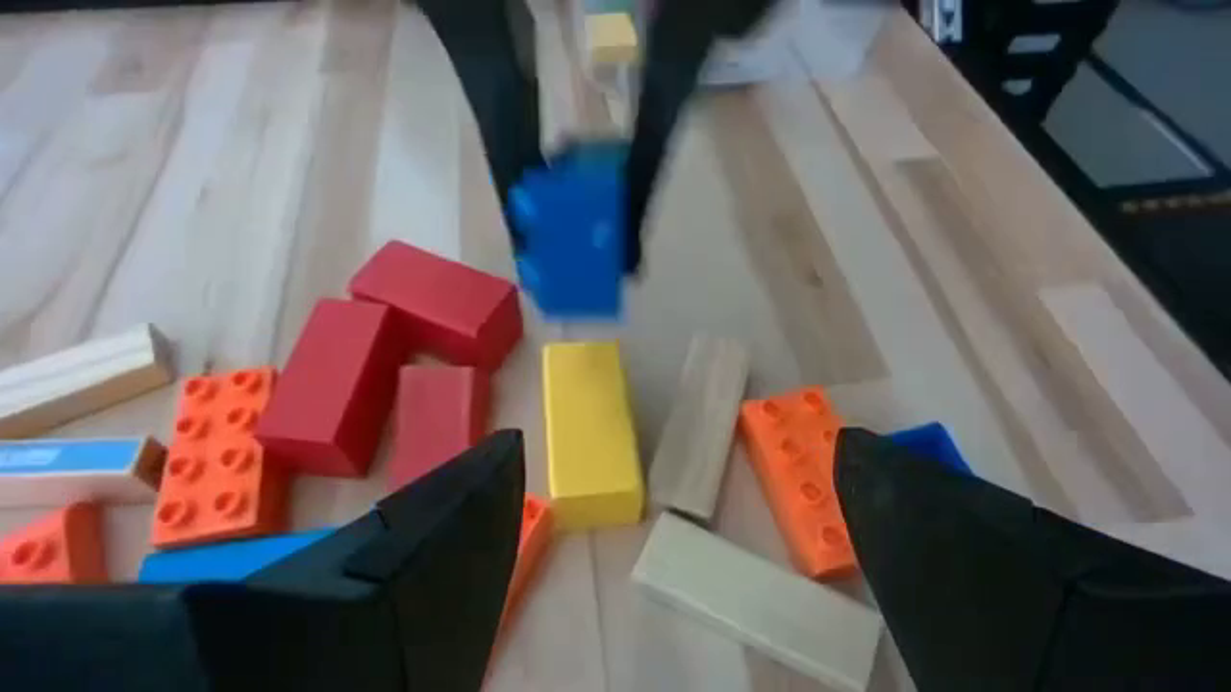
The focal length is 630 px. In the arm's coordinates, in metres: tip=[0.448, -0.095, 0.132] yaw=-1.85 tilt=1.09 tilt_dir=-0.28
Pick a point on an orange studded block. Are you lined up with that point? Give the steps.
Orange studded block: at (52, 548)
Where the gripper would land if lowered vertically: (655, 660)
Offset right in the picture ≈ -0.185 m
Offset up in the picture ≈ 0.024 m
Picture right, in the arm's axes = (cos(yaw), sin(yaw)) = (cos(-1.85), sin(-1.85)) = (-0.276, -0.961)
Picture up, in the arm's axes = (-sin(yaw), cos(yaw)) = (0.961, -0.276)
Move = offset right × picture right + offset up × picture up = -0.185 × (-0.276, -0.961) + 0.024 × (0.961, -0.276) = (0.074, 0.171) m
Target = tip + move = (0.448, -0.095) + (0.074, 0.171) = (0.522, 0.076) m
Distance to move = √(0.074² + 0.171²) = 0.186 m
Lined up (within 0.02 m)? 0.186 ≥ 0.02, so no
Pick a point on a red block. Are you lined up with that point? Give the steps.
Red block: at (454, 306)
Where the gripper would land if lowered vertically: (655, 660)
Offset right in the picture ≈ -0.074 m
Offset up in the picture ≈ 0.113 m
Picture right, in the arm's axes = (cos(yaw), sin(yaw)) = (cos(-1.85), sin(-1.85)) = (-0.276, -0.961)
Picture up, in the arm's axes = (-sin(yaw), cos(yaw)) = (0.961, -0.276)
Move = offset right × picture right + offset up × picture up = -0.074 × (-0.276, -0.961) + 0.113 × (0.961, -0.276) = (0.129, 0.040) m
Target = tip + move = (0.448, -0.095) + (0.129, 0.040) = (0.577, -0.055) m
Distance to move = √(0.129² + 0.040²) = 0.135 m
Lined up (within 0.02 m)? 0.135 ≥ 0.02, so no
